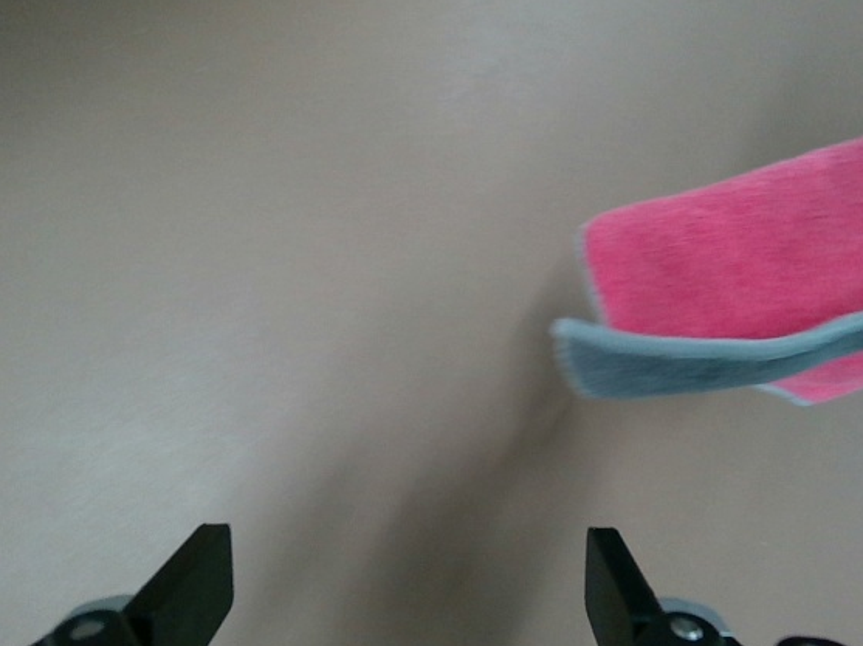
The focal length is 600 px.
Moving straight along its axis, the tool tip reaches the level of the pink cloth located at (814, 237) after 1.0 centimeters.
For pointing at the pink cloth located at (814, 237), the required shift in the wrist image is up.
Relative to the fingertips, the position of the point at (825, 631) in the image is lower.
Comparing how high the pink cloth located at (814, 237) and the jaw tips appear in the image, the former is higher.
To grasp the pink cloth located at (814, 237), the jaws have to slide right.
